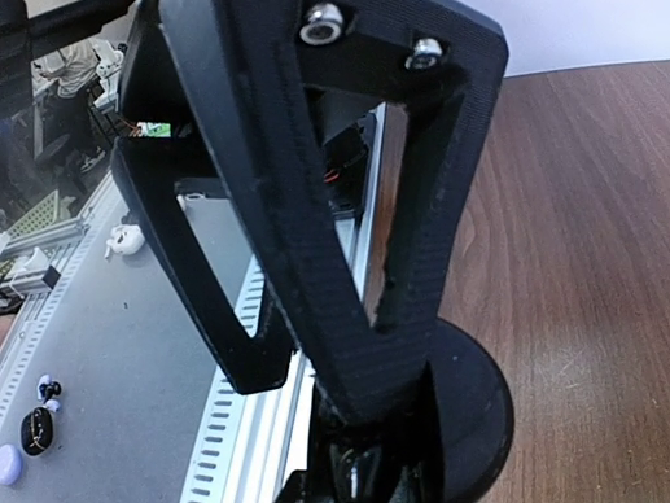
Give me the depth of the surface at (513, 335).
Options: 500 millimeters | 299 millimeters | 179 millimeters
299 millimeters
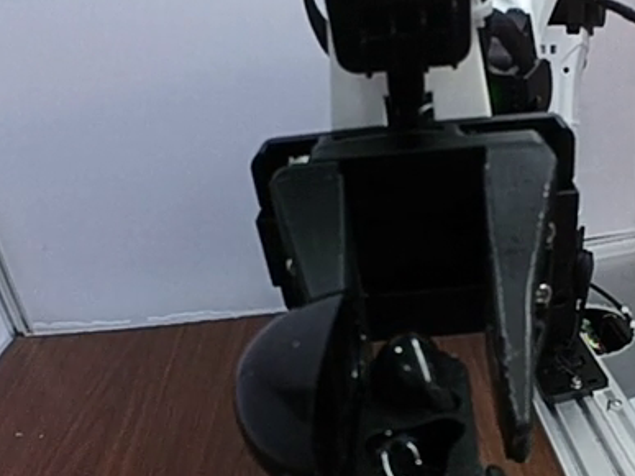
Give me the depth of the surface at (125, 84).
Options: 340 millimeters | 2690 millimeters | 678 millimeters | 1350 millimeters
678 millimeters
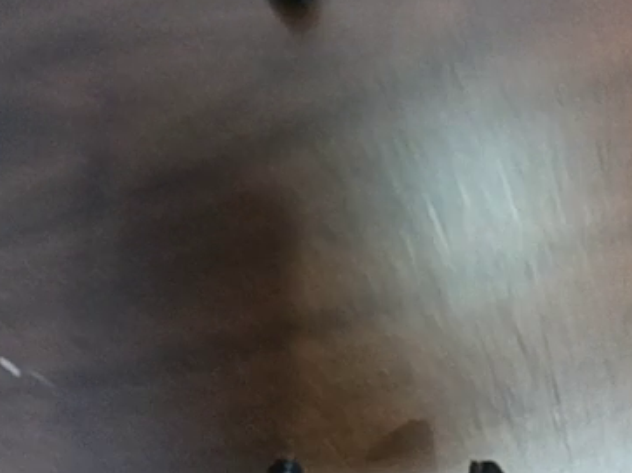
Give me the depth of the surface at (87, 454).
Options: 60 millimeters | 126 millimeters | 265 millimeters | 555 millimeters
126 millimeters
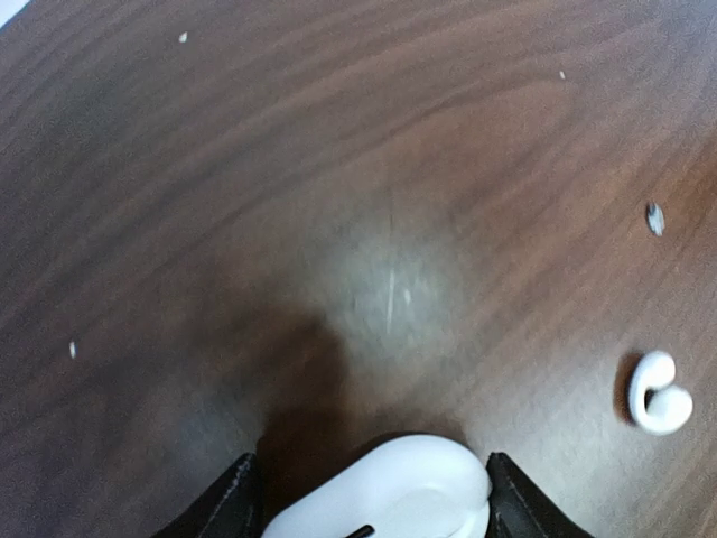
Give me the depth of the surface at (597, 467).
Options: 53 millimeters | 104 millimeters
104 millimeters
